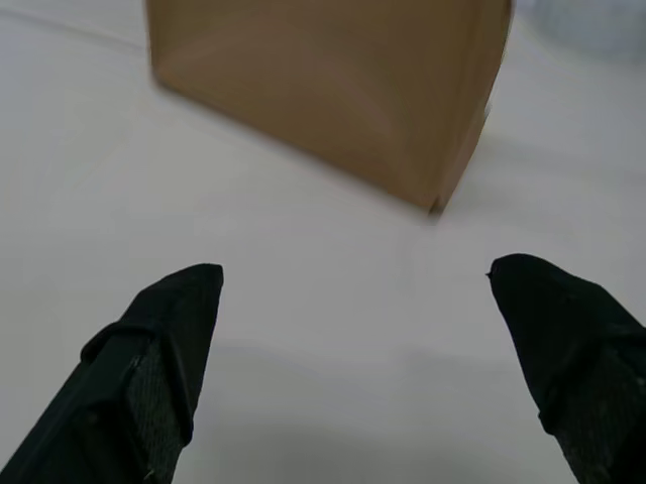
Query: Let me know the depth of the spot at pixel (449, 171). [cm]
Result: 22.4
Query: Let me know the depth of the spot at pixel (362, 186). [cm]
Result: 24.5
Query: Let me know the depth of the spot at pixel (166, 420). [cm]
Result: 6.7
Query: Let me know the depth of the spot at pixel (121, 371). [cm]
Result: 5.8
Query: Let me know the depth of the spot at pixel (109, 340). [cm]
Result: 6.4
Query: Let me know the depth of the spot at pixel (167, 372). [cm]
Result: 6.8
